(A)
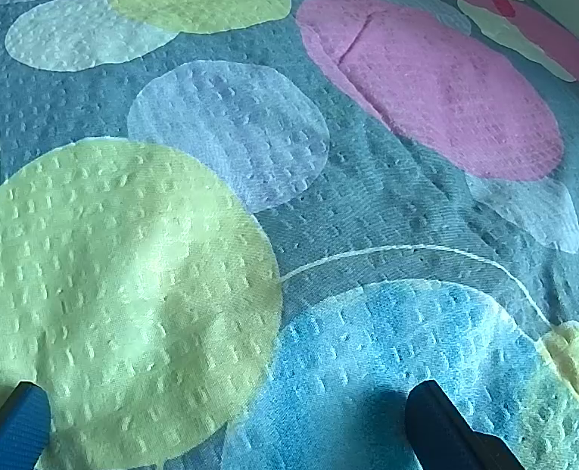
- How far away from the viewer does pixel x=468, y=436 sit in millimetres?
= 84
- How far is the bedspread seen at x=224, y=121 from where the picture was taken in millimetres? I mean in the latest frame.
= 165
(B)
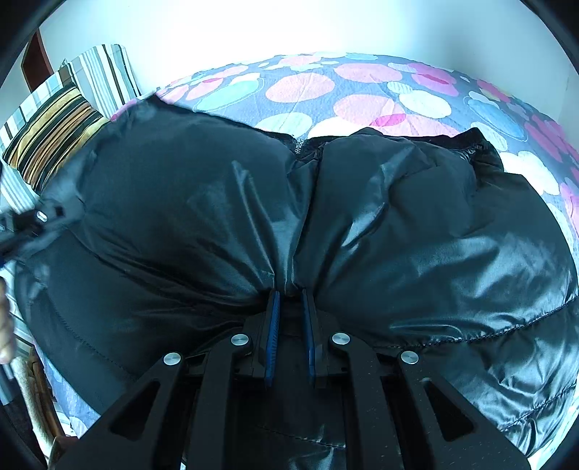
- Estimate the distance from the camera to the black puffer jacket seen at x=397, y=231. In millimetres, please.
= 99
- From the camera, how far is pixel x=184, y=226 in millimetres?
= 130
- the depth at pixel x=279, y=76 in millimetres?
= 401
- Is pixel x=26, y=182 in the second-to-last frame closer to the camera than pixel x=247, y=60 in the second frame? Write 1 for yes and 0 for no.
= 1
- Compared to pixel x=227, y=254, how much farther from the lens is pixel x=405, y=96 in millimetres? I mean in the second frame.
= 173
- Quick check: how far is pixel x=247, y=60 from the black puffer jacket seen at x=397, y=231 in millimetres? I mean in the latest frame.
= 822
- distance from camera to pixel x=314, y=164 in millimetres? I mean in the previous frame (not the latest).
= 160
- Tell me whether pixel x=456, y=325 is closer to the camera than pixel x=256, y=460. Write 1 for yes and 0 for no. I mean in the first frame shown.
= 0
